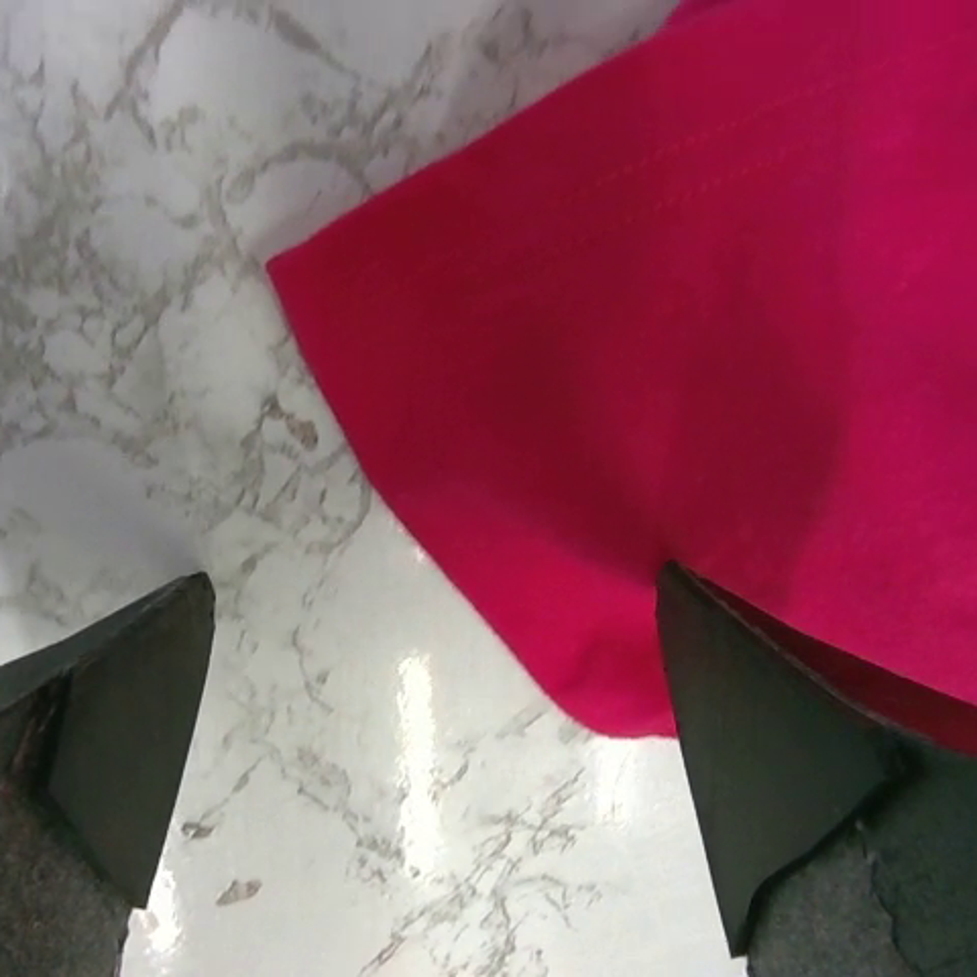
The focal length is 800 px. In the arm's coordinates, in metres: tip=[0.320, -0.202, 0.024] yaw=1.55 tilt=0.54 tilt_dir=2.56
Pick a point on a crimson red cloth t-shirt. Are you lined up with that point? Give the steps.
Crimson red cloth t-shirt: pixel (733, 316)
Spot straight below the gripper: (407, 553)
Offset right in the image ≈ 0.063 m
Offset up in the image ≈ 0.046 m
Image right, in the arm's axes = (cos(yaw), sin(yaw)) = (cos(1.55), sin(1.55)) = (0.021, 1.000)
Image up, in the arm's axes = (-sin(yaw), cos(yaw)) = (-1.000, 0.021)
Move = offset right × image right + offset up × image up = 0.063 × (0.021, 1.000) + 0.046 × (-1.000, 0.021) = (-0.045, 0.064) m
Target = tip + move = (0.320, -0.202) + (-0.045, 0.064) = (0.275, -0.138) m
Distance to move = √((-0.045)² + 0.064²) = 0.078 m
Lined up (within 0.02 m)? 0.078 ≥ 0.02, so no
